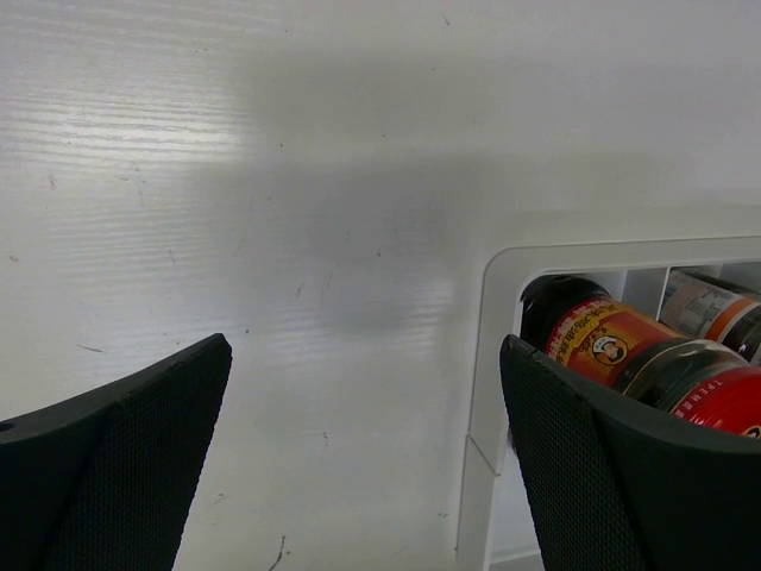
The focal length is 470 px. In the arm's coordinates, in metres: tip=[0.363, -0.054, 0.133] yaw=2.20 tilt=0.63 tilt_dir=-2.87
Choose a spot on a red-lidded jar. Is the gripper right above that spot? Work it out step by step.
Red-lidded jar: at (693, 380)
Where the gripper would land: (317, 258)
Gap right in the image ≈ 0.133 m
Gap up in the image ≈ -0.028 m
Image right, in the arm's axes = (cos(yaw), sin(yaw)) = (cos(2.20), sin(2.20)) = (-0.589, 0.808)
Image up, in the arm's axes = (-sin(yaw), cos(yaw)) = (-0.808, -0.589)
Move = gap right × image right + gap up × image up = 0.133 × (-0.589, 0.808) + (-0.028) × (-0.808, -0.589) = (-0.056, 0.124) m
Target = tip + move = (0.363, -0.054) + (-0.056, 0.124) = (0.307, 0.070) m
Length of the move = √((-0.056)² + 0.124²) = 0.136 m
Lined up (within 0.02 m)? 0.136 ≥ 0.02, so no
